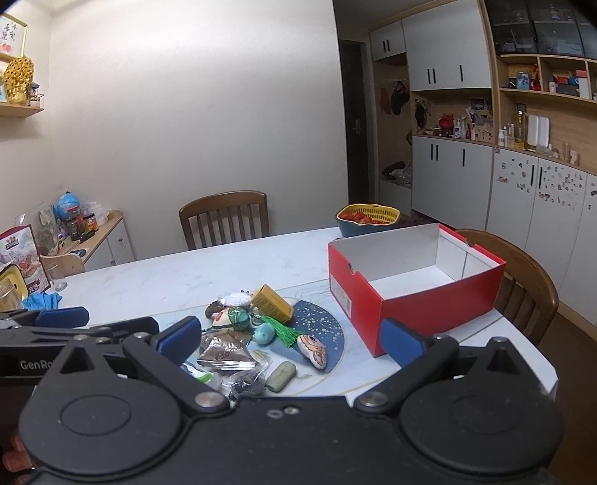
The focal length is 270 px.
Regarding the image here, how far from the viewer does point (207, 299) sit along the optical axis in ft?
1.931

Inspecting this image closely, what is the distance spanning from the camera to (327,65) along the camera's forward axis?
130.5 centimetres

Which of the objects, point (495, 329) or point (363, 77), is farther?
point (363, 77)

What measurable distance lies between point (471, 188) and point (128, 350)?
250.6 cm

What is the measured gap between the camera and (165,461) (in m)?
0.036

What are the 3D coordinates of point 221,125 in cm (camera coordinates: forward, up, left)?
(129.3, 66.3, 36.5)

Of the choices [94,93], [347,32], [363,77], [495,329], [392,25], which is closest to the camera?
[495,329]

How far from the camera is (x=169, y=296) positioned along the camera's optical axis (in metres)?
0.602

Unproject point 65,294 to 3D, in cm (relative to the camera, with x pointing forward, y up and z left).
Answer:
(63.2, -12.0, 68.9)

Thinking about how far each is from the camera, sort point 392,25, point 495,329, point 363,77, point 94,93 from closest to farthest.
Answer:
point 495,329, point 94,93, point 392,25, point 363,77

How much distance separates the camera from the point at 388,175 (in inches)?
124.49

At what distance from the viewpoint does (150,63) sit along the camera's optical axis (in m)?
1.034

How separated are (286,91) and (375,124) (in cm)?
210.8

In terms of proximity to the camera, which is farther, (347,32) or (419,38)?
(347,32)

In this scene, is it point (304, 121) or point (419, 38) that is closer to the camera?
point (304, 121)

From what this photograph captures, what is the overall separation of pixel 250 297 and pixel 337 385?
8.86 inches

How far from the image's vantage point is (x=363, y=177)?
3.392 m

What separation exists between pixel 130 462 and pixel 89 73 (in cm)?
169.2

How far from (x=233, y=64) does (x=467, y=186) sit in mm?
2020

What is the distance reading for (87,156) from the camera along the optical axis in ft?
3.630

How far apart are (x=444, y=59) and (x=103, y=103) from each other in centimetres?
259.0

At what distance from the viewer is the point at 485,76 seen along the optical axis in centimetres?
141.9

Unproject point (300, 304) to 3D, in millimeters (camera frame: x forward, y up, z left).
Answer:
(546, -98, -17)
